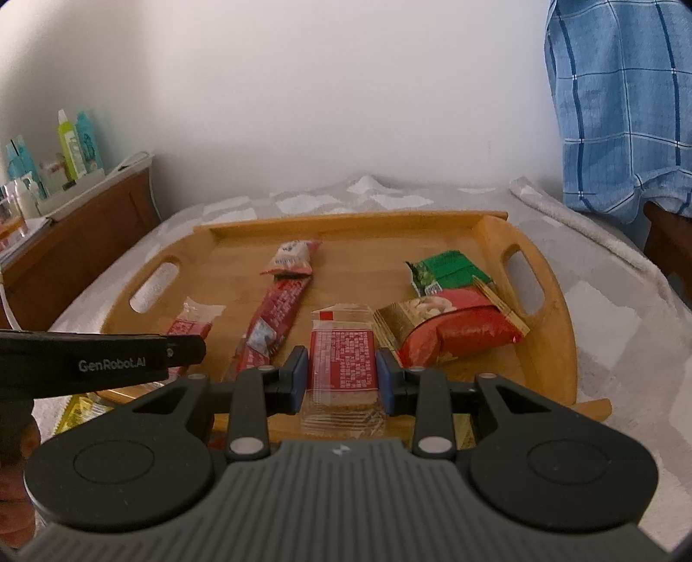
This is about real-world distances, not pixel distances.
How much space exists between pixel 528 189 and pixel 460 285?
1.037 feet

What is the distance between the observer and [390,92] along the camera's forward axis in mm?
474

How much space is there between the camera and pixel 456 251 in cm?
25.0

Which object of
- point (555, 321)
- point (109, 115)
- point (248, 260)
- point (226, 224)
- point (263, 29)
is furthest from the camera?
point (109, 115)

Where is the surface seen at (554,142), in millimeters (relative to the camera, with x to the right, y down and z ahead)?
(374, -235, 445)

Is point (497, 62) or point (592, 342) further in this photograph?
point (497, 62)

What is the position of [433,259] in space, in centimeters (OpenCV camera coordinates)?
(7.1, -1.2, 24.6)

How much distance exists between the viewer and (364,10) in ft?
1.295

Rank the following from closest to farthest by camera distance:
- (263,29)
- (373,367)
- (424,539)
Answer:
1. (424,539)
2. (373,367)
3. (263,29)

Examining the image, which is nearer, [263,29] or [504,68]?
[504,68]

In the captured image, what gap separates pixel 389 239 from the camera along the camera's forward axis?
0.324 meters

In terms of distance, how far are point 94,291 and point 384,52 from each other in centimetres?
58.5

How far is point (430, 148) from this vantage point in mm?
514

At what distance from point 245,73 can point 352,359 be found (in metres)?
0.567

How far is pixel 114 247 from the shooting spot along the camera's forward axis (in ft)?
1.667

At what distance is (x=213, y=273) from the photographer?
31.5 cm

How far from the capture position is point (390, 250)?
12.09 inches

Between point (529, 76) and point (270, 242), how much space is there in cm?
49.0

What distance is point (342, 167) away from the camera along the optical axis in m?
0.567

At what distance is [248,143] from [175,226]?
0.210m

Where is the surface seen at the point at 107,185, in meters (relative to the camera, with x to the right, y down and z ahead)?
(-0.449, -0.173, 0.481)

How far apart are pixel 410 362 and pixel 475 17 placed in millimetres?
530
